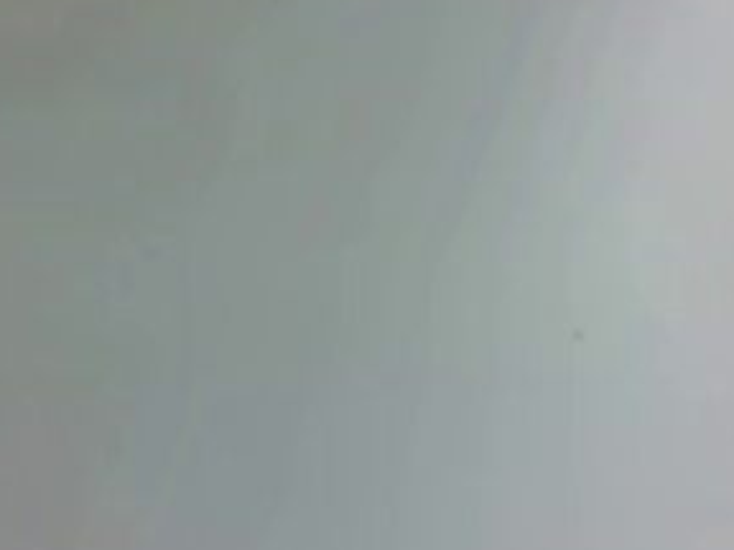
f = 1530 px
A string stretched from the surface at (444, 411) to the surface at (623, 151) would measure 0.10 m.
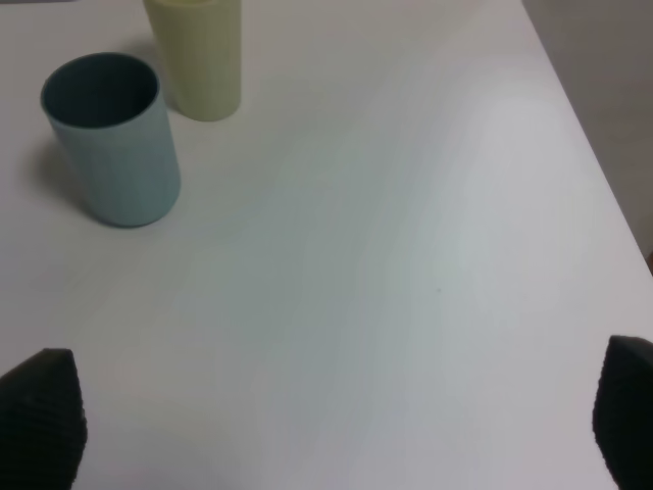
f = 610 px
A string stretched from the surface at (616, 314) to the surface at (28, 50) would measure 0.52 m.
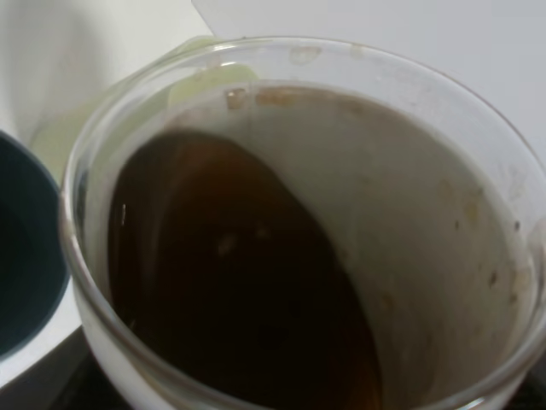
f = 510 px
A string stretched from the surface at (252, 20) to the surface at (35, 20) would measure 0.17 m.
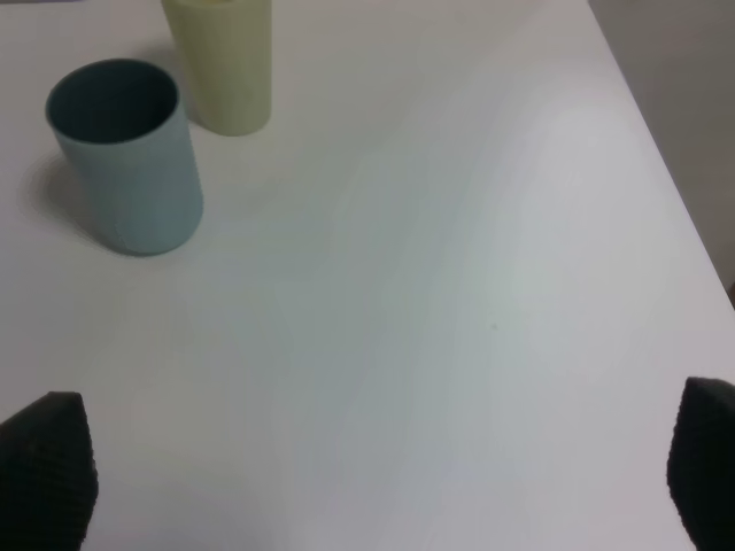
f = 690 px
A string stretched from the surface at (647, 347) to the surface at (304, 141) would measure 0.26 m.
